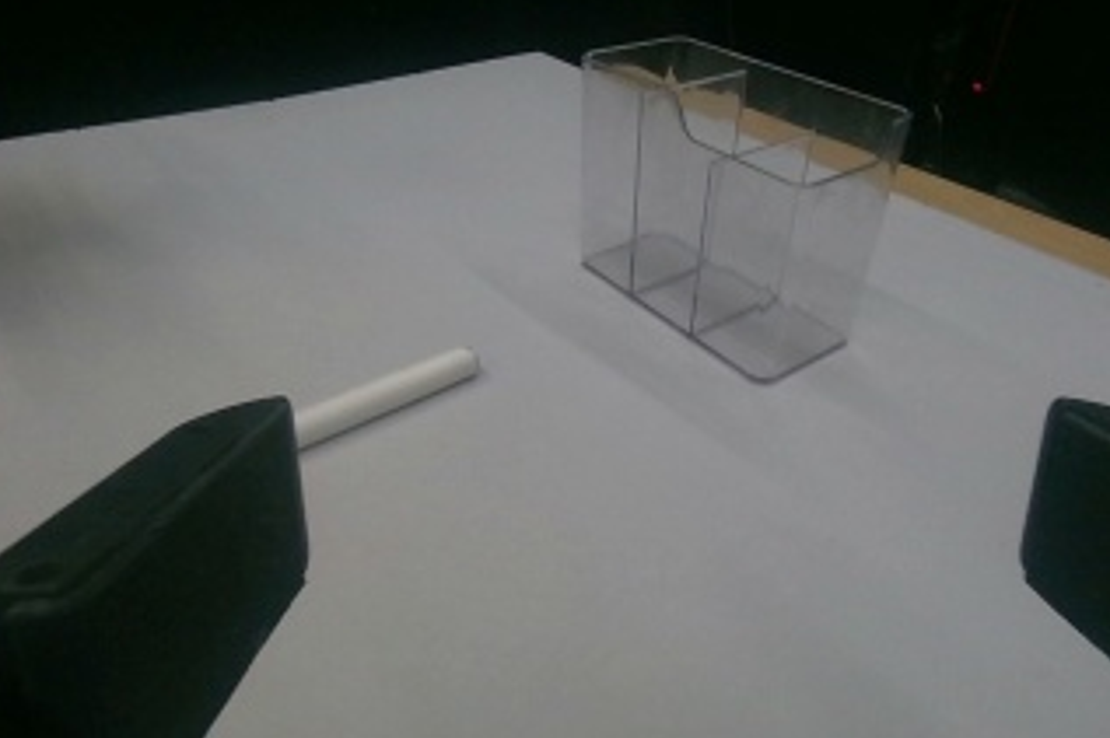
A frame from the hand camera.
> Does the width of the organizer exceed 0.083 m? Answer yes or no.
yes
